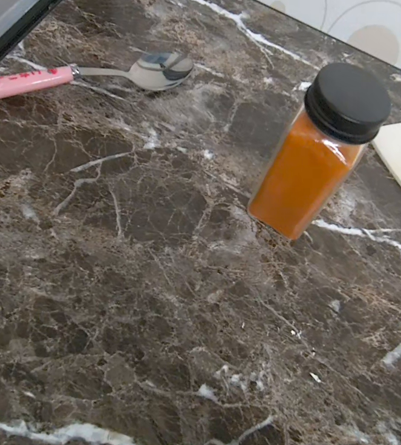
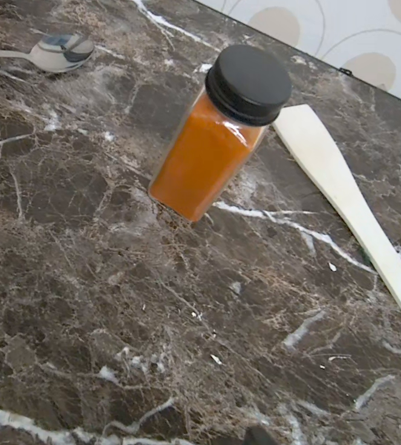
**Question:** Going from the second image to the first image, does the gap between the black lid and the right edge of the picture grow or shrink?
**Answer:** Shrink

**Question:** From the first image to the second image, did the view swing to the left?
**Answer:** No

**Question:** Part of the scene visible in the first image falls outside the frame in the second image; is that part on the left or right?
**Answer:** Left

